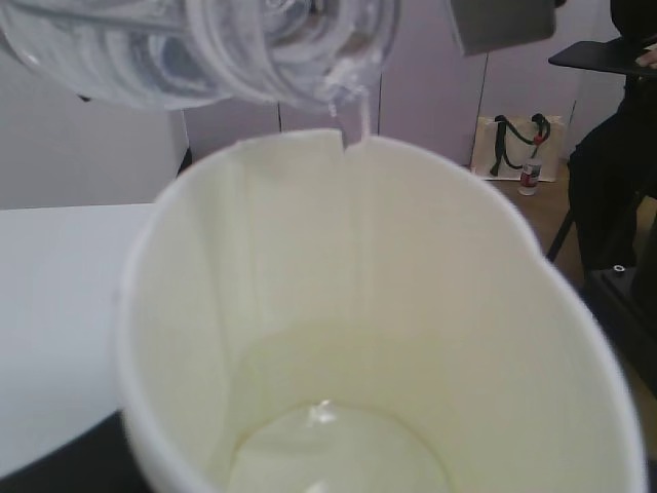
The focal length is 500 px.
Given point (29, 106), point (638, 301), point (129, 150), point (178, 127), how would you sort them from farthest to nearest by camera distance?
point (178, 127), point (129, 150), point (29, 106), point (638, 301)

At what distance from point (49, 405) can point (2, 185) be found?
668 mm

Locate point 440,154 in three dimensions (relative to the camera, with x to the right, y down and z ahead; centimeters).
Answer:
(47.2, -31.6, 212.5)

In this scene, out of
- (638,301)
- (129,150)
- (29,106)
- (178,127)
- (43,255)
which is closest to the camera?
(638,301)

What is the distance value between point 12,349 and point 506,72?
6.478 feet

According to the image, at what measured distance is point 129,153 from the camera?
1.38 meters

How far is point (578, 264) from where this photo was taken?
5.067 ft

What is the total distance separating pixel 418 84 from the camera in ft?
6.42

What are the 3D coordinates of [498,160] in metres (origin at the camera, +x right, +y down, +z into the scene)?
(0.678, -0.276, 2.026)

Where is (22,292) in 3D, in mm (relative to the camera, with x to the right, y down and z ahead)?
(-224, 46, 373)

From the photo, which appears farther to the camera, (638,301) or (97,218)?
(97,218)

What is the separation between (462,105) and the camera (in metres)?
2.01

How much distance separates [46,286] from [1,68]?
61.8 cm

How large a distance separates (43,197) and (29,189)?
5.1 centimetres

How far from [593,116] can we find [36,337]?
7.304 ft

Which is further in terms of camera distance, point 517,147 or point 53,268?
point 517,147

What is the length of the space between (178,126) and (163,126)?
0.584 feet

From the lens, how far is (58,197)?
3.257 feet

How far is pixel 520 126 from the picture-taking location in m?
2.01

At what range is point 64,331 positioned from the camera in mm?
338

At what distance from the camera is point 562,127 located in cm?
199.5

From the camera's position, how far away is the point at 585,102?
2.04m

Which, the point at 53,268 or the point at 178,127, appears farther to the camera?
the point at 178,127
